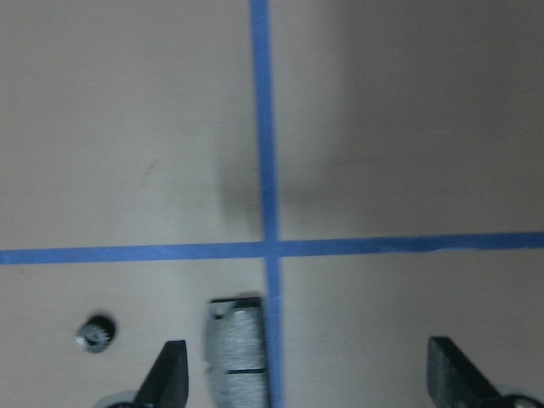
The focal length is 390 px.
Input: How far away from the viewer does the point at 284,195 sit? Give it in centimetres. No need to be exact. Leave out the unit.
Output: 25
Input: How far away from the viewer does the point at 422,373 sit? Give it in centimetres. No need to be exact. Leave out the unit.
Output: 26
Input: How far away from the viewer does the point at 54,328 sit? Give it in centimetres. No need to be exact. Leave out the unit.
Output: 28
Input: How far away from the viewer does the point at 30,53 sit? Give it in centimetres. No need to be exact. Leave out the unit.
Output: 24
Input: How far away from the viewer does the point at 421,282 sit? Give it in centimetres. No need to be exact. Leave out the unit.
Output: 25
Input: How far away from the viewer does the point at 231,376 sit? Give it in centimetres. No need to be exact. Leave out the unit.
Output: 27
